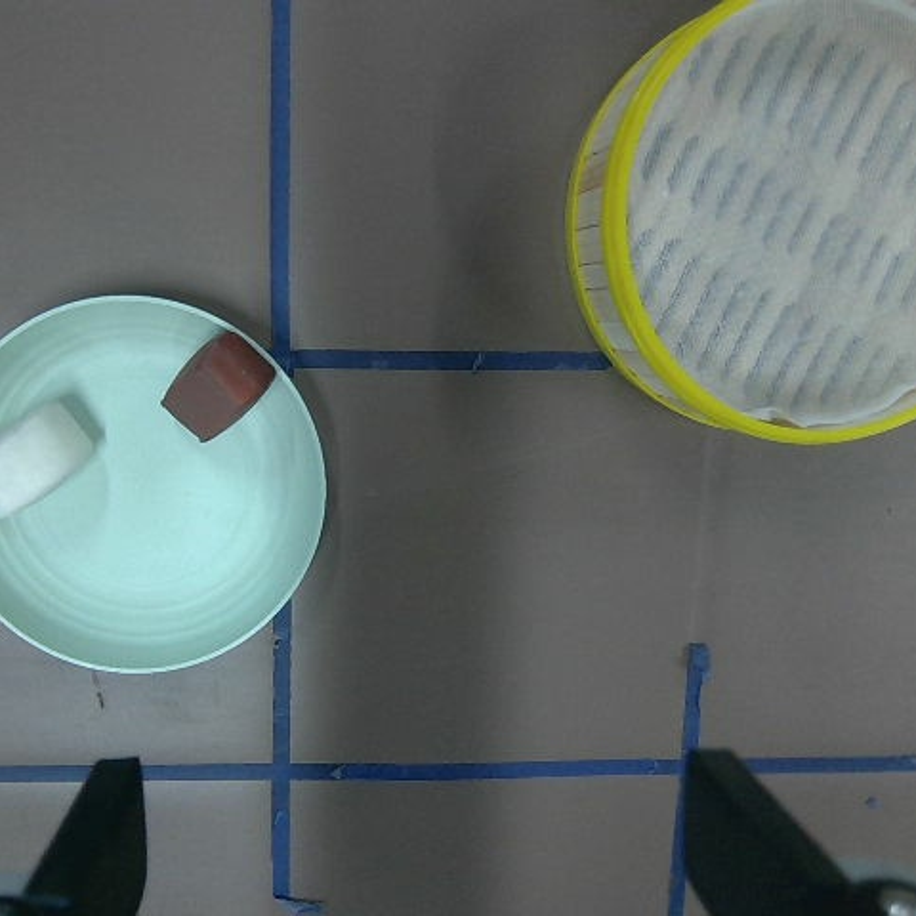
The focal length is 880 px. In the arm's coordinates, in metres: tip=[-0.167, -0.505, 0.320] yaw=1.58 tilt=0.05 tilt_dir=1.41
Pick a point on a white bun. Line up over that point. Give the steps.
White bun: pixel (27, 458)
Where the gripper would land: (339, 494)
Offset right in the picture ≈ -0.155 m
Offset up in the picture ≈ 0.027 m
Picture right, in the arm's axes = (cos(yaw), sin(yaw)) = (cos(1.58), sin(1.58)) = (-0.009, 1.000)
Picture up, in the arm's axes = (-sin(yaw), cos(yaw)) = (-1.000, -0.009)
Move = offset right × picture right + offset up × picture up = -0.155 × (-0.009, 1.000) + 0.027 × (-1.000, -0.009) = (-0.026, -0.155) m
New position = tip + move = (-0.167, -0.505) + (-0.026, -0.155) = (-0.193, -0.660) m
Distance to move = √((-0.026)² + (-0.155)²) = 0.157 m
Lined up already (within 0.02 m)? 0.157 ≥ 0.02, so no
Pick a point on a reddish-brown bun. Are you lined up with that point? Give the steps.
Reddish-brown bun: pixel (220, 386)
Where the gripper would land: (339, 494)
Offset right in the picture ≈ -0.057 m
Offset up in the picture ≈ 0.063 m
Picture right, in the arm's axes = (cos(yaw), sin(yaw)) = (cos(1.58), sin(1.58)) = (-0.009, 1.000)
Picture up, in the arm's axes = (-sin(yaw), cos(yaw)) = (-1.000, -0.009)
Move = offset right × picture right + offset up × picture up = -0.057 × (-0.009, 1.000) + 0.063 × (-1.000, -0.009) = (-0.062, -0.058) m
New position = tip + move = (-0.167, -0.505) + (-0.062, -0.058) = (-0.229, -0.563) m
Distance to move = √((-0.062)² + (-0.058)²) = 0.085 m
Lined up (within 0.02 m)? 0.085 ≥ 0.02, so no
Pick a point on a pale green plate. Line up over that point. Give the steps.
Pale green plate: pixel (134, 630)
Where the gripper would land: (339, 494)
Offset right in the picture ≈ -0.114 m
Offset up in the picture ≈ -0.072 m
Picture right, in the arm's axes = (cos(yaw), sin(yaw)) = (cos(1.58), sin(1.58)) = (-0.009, 1.000)
Picture up, in the arm's axes = (-sin(yaw), cos(yaw)) = (-1.000, -0.009)
Move = offset right × picture right + offset up × picture up = -0.114 × (-0.009, 1.000) + (-0.072) × (-1.000, -0.009) = (0.073, -0.113) m
New position = tip + move = (-0.167, -0.505) + (0.073, -0.113) = (-0.094, -0.618) m
Distance to move = √(0.073² + (-0.113)²) = 0.135 m
Lined up already (within 0.02 m)? 0.135 ≥ 0.02, so no
